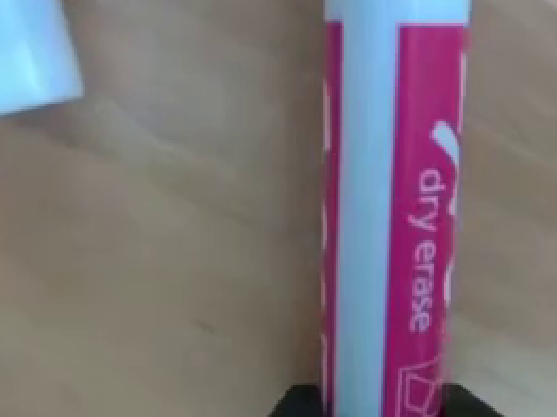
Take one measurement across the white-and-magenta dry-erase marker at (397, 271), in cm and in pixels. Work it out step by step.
Real span ≈ 1.5 cm
Opposite edges: (323, 271), (449, 272)
Span in the image = √((449 − 323)² + (272 − 271)²) = 126 px
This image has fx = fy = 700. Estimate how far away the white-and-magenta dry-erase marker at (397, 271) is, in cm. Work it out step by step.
Distance from the camera = focal length × real span / span in the image = 700 × 1.5 / 126 = 8.3 cm
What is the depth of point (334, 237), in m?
0.085
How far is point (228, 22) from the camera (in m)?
0.088
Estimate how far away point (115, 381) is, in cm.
10.6
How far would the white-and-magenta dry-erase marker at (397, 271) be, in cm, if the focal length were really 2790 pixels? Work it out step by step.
Distance from the camera = focal length × real span / span in the image = 2790 × 1.5 / 126 = 33.2 cm
